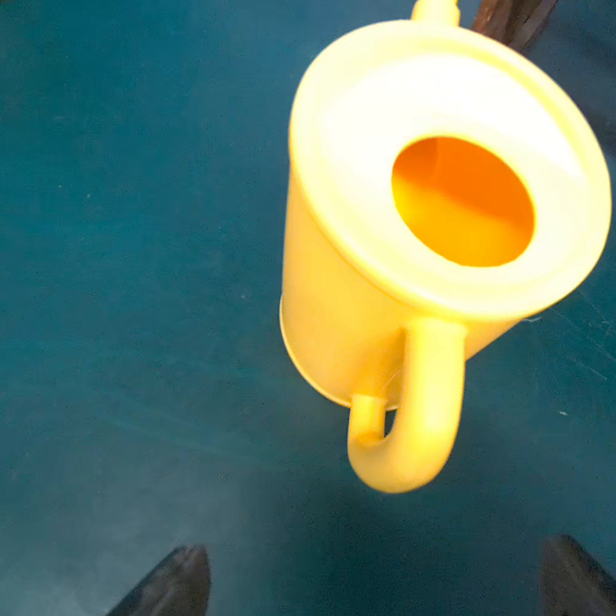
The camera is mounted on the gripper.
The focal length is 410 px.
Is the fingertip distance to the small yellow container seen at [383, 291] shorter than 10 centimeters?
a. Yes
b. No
a. Yes
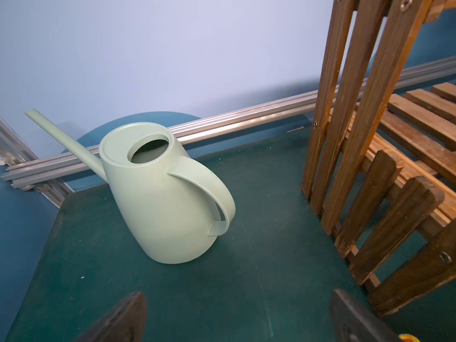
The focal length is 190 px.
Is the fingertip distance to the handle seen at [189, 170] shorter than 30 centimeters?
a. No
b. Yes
b. Yes
